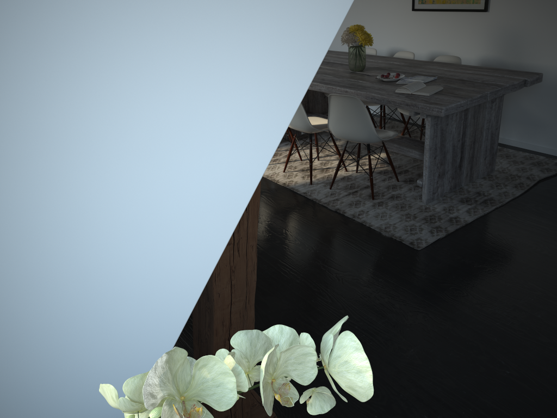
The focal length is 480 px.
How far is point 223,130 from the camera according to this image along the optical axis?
628 millimetres

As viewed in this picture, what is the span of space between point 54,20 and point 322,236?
2791 millimetres

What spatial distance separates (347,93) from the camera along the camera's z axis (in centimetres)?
353

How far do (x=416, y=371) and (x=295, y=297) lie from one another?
30.3 inches

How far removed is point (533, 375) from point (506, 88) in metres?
1.98

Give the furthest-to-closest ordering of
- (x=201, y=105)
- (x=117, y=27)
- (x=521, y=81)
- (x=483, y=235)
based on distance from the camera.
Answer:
(x=521, y=81), (x=483, y=235), (x=201, y=105), (x=117, y=27)

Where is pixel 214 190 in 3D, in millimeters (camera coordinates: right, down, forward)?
(-87, -24, 648)

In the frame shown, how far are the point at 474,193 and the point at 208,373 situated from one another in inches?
141

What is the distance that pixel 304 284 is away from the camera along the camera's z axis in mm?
2725

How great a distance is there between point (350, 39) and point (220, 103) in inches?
140

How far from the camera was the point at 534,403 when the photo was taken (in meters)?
1.89

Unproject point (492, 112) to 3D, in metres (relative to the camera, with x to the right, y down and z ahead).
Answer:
(1.59, -0.71, 3.58)

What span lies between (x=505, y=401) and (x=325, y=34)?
180 cm

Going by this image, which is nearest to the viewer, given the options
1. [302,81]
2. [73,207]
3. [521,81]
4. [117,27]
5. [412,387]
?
[117,27]

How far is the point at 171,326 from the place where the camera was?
678 millimetres

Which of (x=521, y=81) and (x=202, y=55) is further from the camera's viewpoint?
(x=521, y=81)

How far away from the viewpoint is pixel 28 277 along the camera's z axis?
54cm

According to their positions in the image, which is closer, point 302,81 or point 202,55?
point 202,55

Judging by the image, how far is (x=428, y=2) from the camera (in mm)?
4576

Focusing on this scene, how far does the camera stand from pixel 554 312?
2.35 m

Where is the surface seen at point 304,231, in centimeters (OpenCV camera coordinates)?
(18, 15, 327)

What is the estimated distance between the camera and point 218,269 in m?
1.39

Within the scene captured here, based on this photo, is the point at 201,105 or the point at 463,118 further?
the point at 463,118
